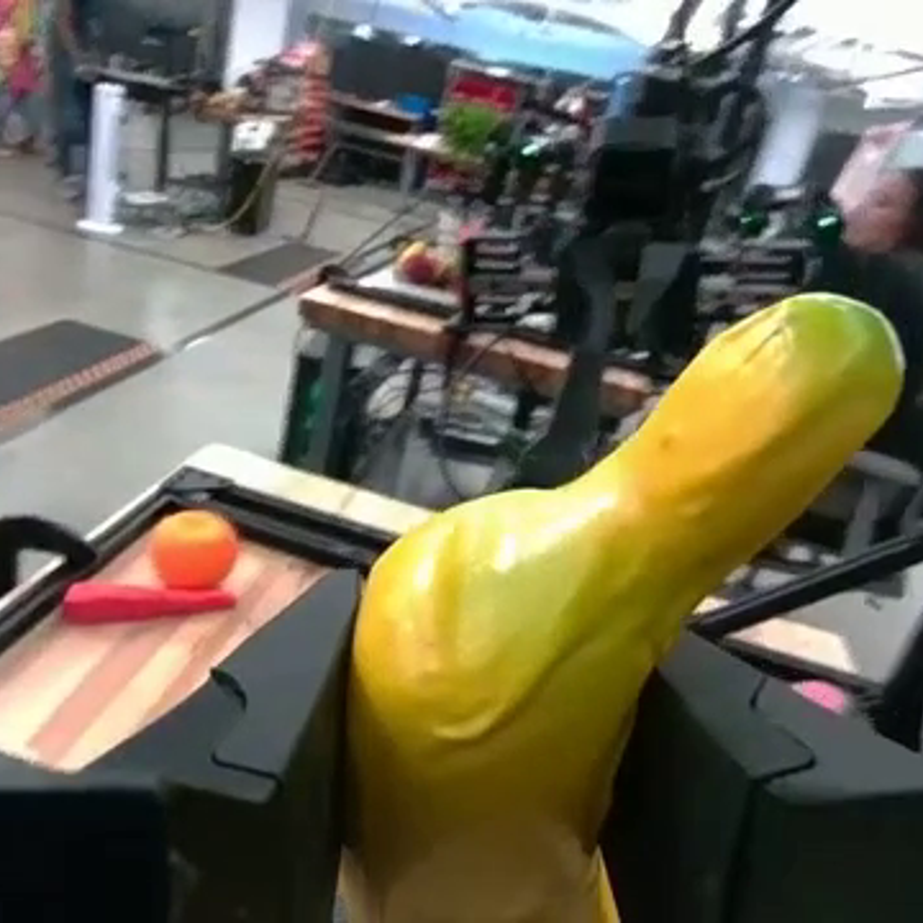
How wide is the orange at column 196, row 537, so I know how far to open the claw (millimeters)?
Maybe 75 mm.

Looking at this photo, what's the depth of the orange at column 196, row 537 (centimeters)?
72.6 cm or so.

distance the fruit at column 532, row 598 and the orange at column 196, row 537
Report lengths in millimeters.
About 678 mm.

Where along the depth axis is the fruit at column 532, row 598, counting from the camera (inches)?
I'd say 3.0 in.

